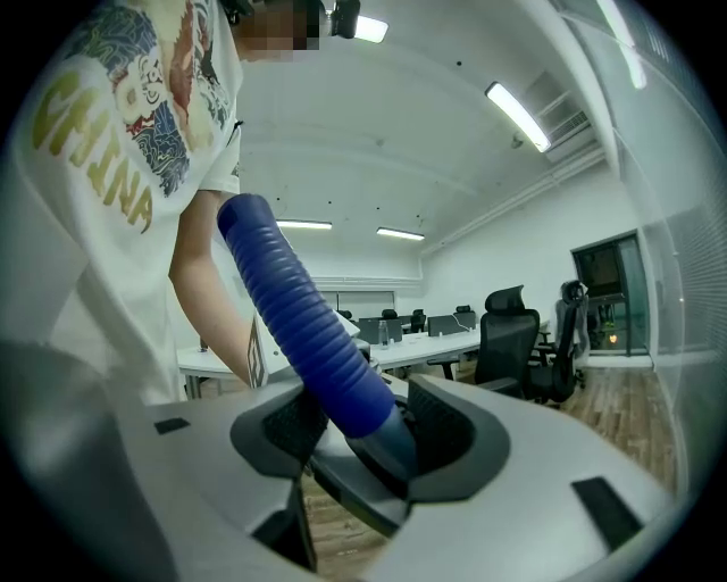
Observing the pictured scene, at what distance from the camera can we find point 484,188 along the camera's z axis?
2.951 m

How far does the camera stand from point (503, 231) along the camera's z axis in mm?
2892

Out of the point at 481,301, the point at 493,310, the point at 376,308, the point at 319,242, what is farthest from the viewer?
the point at 376,308

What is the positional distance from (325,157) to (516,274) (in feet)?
13.328

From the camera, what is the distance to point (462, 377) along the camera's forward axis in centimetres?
261.4

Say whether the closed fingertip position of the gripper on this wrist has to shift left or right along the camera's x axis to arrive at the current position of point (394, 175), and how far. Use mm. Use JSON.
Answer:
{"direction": "right", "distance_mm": 504}

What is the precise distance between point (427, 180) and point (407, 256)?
2.628 metres

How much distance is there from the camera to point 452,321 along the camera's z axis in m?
2.083

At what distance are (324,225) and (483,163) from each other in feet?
10.904

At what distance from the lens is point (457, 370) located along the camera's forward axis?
287.3cm

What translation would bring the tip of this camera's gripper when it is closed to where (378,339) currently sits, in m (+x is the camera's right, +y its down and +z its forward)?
(0.108, 0.408, 1.478)

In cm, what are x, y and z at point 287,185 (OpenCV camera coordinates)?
(-156.3, -204.2, 285.8)

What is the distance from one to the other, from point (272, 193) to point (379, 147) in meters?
2.308

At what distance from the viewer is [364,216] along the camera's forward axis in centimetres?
410.9

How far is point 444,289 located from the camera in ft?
15.054

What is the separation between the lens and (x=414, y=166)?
263.6 cm

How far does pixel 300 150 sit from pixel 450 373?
11.308 feet

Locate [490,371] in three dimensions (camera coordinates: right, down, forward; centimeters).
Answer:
(84.4, 55.8, 97.7)

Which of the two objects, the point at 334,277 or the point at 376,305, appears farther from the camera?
the point at 376,305

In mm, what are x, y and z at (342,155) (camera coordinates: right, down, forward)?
(-419, -2210, 2354)

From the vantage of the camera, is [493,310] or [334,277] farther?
[334,277]

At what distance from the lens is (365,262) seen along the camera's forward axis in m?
4.880

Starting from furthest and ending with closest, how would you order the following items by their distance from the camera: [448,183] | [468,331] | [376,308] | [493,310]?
[376,308]
[448,183]
[468,331]
[493,310]

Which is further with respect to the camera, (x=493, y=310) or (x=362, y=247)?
(x=362, y=247)

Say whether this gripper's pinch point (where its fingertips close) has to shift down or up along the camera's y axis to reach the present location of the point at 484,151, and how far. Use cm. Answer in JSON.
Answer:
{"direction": "up", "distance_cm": 243.7}

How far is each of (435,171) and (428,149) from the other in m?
0.523

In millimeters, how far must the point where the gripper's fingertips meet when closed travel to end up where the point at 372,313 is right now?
5227
